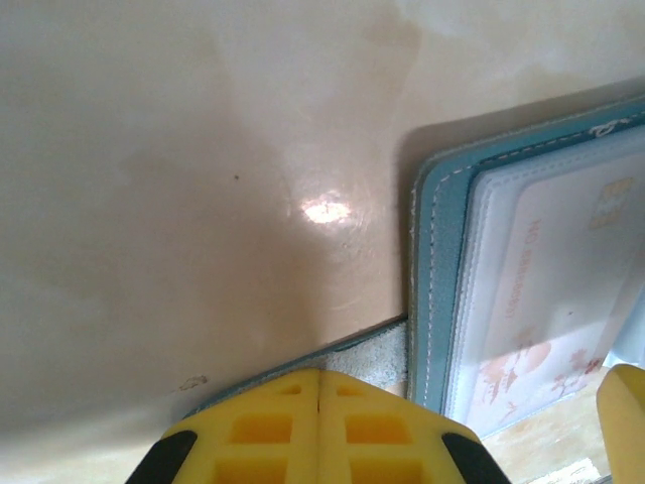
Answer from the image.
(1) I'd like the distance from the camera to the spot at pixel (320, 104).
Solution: It's roughly 60 mm from the lens.
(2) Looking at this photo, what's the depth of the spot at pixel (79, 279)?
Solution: About 60 mm from the camera.
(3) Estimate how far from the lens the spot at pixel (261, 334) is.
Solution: Close to 79 mm.
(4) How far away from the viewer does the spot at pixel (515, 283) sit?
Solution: Approximately 87 mm.
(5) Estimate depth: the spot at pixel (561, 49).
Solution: Depth: 71 mm.
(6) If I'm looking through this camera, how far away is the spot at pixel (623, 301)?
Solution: 109 mm or so.
